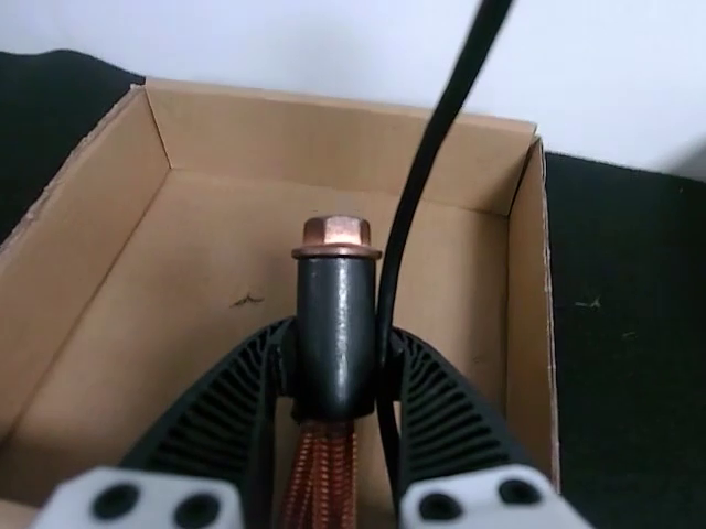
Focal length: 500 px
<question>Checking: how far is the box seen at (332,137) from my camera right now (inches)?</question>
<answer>9.4</answer>
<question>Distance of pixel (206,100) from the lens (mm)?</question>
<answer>240</answer>
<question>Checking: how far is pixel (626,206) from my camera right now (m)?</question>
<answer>0.242</answer>
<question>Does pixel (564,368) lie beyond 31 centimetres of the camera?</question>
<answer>no</answer>
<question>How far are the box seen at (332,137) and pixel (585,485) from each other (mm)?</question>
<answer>173</answer>
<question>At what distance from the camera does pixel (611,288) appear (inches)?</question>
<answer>8.4</answer>
